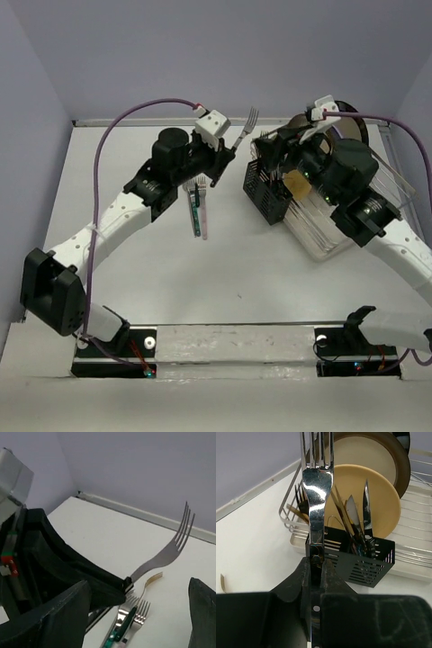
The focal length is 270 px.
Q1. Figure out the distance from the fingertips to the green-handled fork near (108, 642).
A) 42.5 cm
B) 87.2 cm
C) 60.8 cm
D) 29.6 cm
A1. A

